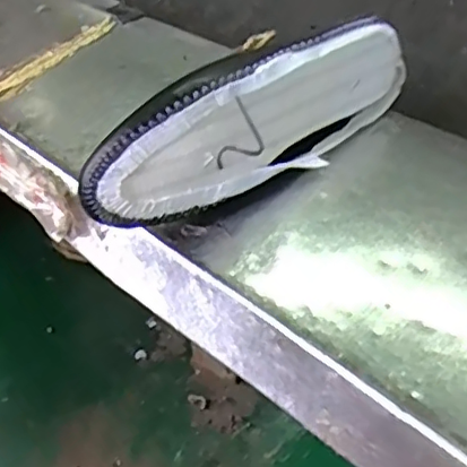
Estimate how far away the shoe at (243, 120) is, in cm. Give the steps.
Edges: (80, 182), (404, 63)
Actual span across the view ≈ 24.9 cm
Span in pixels = √((404 - 80)² + (182 - 63)²) = 345 px
Focal length ≈ 660 px
Distance from the camera = focal length × actual span / span in pixels = 660 × 24.9 / 345 = 47.6 cm
